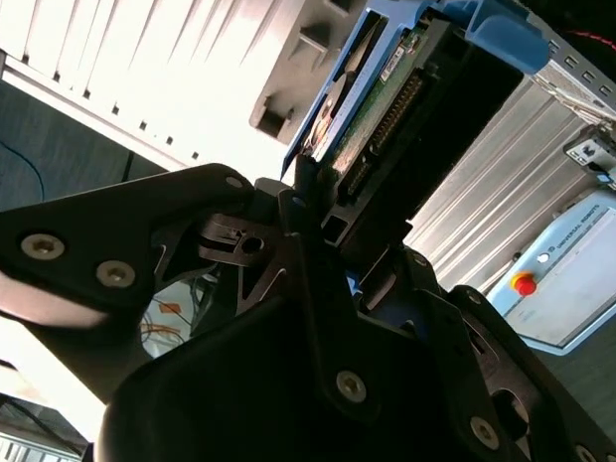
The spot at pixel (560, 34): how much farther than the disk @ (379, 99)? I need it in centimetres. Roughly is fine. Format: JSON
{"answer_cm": 19}
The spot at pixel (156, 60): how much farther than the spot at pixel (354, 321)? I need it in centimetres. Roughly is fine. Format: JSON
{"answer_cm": 41}
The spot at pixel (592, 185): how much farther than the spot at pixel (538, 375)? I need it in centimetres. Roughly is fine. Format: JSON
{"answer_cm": 46}
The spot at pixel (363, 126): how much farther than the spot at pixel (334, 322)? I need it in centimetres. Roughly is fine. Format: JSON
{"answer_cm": 5}
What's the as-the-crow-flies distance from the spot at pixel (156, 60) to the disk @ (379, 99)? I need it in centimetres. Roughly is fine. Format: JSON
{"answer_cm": 46}
